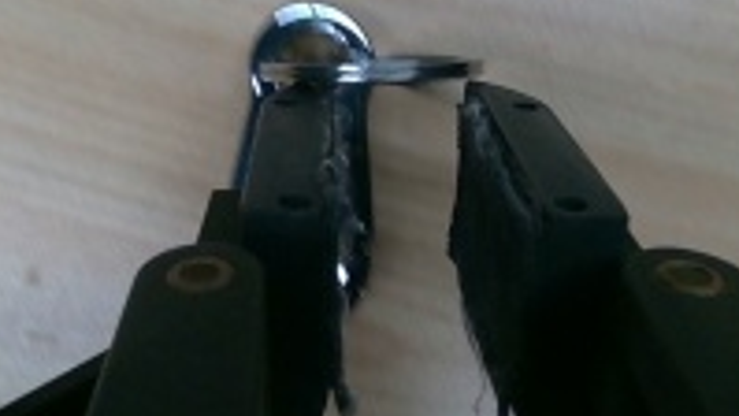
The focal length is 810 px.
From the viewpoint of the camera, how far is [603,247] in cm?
7.8

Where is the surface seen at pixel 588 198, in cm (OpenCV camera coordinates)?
(2.1, -0.1, 7.9)

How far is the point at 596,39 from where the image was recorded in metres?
0.126

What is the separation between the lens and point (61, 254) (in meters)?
0.120

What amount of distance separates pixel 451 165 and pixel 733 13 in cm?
5.2

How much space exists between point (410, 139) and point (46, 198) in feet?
0.181

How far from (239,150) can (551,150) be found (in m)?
0.051

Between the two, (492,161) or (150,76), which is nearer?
(492,161)

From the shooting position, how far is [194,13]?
0.118 metres

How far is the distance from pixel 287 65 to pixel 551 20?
0.137ft

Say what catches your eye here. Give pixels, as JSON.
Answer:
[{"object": "silver key ring", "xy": [313, 31]}]

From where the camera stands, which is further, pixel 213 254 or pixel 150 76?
pixel 150 76

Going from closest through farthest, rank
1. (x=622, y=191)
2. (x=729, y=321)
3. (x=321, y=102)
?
(x=729, y=321) → (x=321, y=102) → (x=622, y=191)

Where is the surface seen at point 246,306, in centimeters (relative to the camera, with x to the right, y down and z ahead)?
(-1.1, 0.8, 7.0)

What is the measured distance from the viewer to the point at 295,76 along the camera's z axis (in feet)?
0.392

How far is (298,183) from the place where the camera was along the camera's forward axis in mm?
83

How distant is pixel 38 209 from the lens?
0.119 metres

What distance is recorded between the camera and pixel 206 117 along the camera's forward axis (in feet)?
0.394
